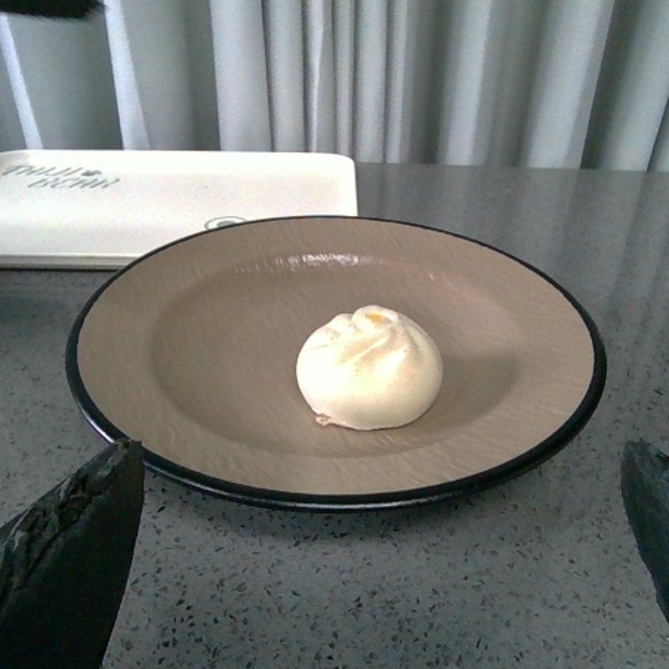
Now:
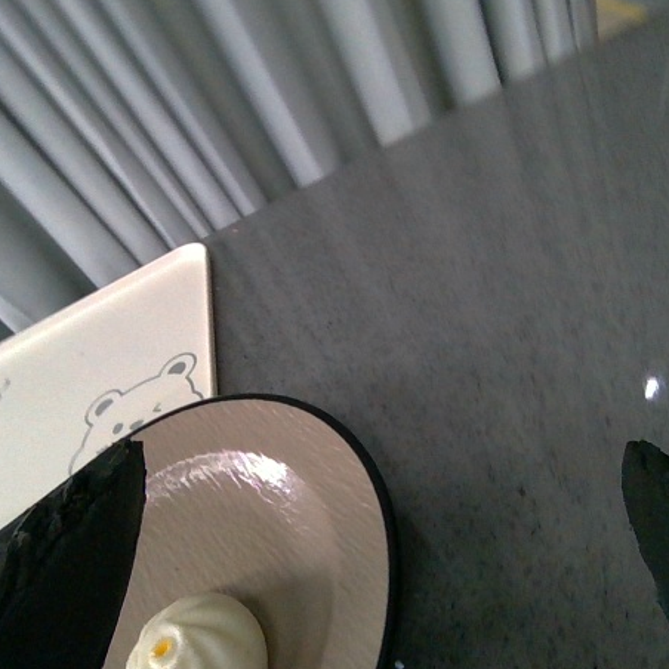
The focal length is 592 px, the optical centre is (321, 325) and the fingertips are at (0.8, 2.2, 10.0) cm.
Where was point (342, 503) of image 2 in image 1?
[532, 313]
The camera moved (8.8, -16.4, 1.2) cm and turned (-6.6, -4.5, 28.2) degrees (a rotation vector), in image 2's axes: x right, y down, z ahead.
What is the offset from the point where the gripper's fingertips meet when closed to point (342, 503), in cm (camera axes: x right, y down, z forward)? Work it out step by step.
Same point in image 1: (532, 313)
Lens distortion: small
Corrected for the turn = (532, 313) rotated by (6.6, 4.5, -28.2) degrees = (539, 130)
Disparity in y = 130 - 503 = -373 px
Pixels from centre = 130 - 325 = -195 px
Depth = (focal length * move down - pixels from centre * move ahead) / disparity = (592 * (-16.4) - (-195) * 1.2) / (-373) = (-9708.8 - (-234)) / (-373) = -9474.8 / (-373) = 25.4 cm
Right of the camera = (x - centre x) * depth / focal length = (342 - 321) * 25.4 / 592 = 0.9 cm
Down from the camera = (y - centre y) * depth / focal length = (503 - 325) * 25.4 / 592 = 7.6 cm
From the fingertips = (right, down, depth) - fingertips = (0.9, 7.6, 25.4) - (0.8, 2.2, 10.0) = (0.1, 5.4, 15.4) cm
Is that point where the fingertips would close? no
